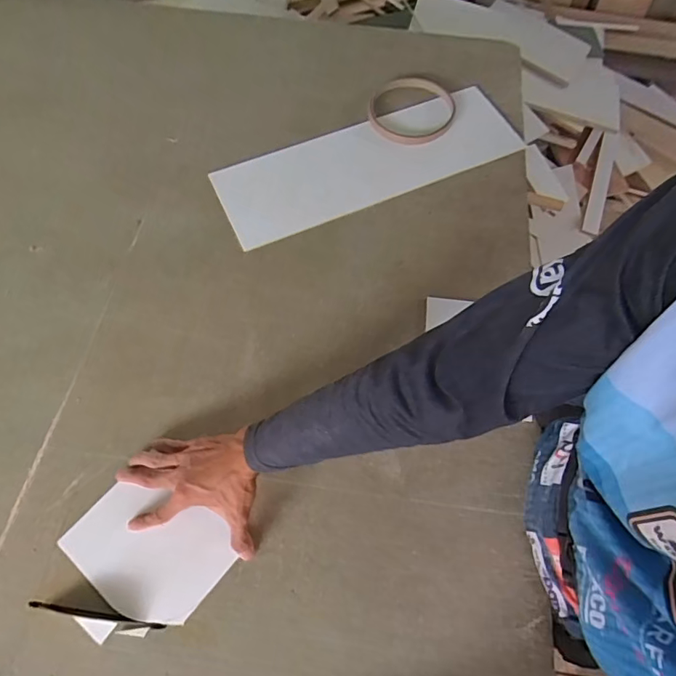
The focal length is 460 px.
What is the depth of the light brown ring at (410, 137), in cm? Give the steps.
Endpoints: (367, 111), (456, 111)
Physical span ~ 16.7 cm
Apparent span = 456 - 367 = 89 px
Depth = focal length * physical span / apparent span = 460 * 16.7 / 89 = 86.3 cm
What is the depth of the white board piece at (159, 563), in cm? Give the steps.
Endpoints: (101, 497), (204, 599)
Physical span ~ 17.4 cm
Apparent span = sqrt((204 - 101)**2 + (599 - 497)**2) = 145 px
Depth = focal length * physical span / apparent span = 460 * 17.4 / 145 = 55.2 cm
